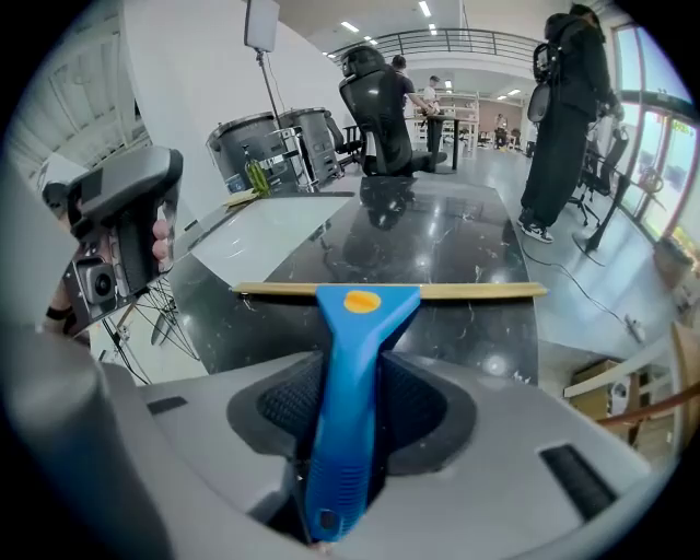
Query: what's the real distance the point at (471, 286) to the point at (296, 282)
(Unit: metres) Return JSON.
Result: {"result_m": 0.180}
Query: What distance separates the point at (457, 229) from the camera? (Unit: metres) Return JSON.
Result: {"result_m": 0.198}
Query: At what distance from the camera does the point at (296, 282) appear? (Unit: metres) Return JSON.
Result: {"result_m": 0.184}
Query: Guess how far the point at (360, 233) is from the lens. (Unit: metres) Return JSON.
Result: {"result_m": 0.229}
